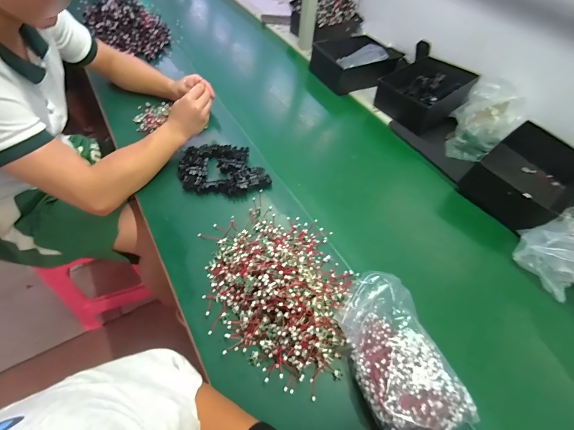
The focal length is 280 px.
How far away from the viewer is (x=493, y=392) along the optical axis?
85.5cm

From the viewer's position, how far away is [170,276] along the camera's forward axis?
1.669 feet

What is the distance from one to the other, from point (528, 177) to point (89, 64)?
116.6 centimetres

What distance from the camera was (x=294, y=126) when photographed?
1.41 meters

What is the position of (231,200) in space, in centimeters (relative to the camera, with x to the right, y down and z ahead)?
(-12.0, -3.1, 61.9)

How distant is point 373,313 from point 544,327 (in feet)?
1.30

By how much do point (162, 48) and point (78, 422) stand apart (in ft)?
3.74

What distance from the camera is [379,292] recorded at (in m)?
0.47

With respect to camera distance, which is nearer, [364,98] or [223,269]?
[223,269]

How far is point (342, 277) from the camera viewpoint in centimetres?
51.7

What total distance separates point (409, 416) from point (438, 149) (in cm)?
66.9

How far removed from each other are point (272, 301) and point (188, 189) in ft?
1.02

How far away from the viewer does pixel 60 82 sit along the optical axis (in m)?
0.67

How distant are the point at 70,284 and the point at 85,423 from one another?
107.3cm

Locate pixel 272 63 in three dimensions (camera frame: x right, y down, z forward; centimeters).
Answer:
(-12.1, -124.3, 232.5)

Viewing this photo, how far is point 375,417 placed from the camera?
1.277 ft

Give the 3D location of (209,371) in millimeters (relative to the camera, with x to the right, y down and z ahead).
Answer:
(-117, 235, 427)

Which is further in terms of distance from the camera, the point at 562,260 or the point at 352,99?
the point at 352,99

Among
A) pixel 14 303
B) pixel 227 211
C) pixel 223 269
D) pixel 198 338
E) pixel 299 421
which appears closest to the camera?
pixel 299 421

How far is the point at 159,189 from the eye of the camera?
616 millimetres

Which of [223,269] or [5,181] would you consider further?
[5,181]

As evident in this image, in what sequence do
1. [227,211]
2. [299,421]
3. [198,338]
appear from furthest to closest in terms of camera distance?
[227,211], [198,338], [299,421]

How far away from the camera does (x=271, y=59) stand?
2.33 meters
